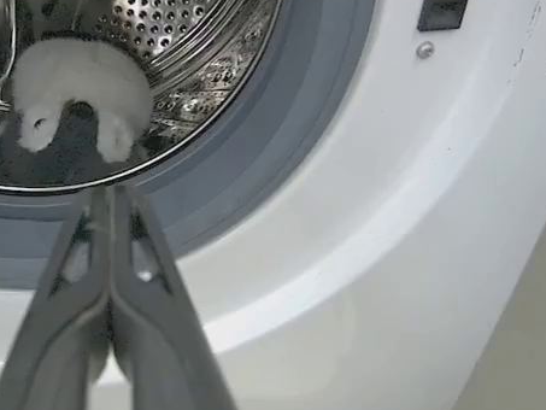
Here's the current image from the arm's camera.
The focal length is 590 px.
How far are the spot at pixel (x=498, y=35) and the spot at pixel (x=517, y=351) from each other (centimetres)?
54.7 centimetres
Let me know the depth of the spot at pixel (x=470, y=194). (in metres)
0.380 metres
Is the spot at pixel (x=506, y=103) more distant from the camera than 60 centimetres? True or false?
false
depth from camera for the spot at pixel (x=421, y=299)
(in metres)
0.435 metres
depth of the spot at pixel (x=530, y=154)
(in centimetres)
37.3 centimetres
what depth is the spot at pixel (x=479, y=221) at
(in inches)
15.7 inches
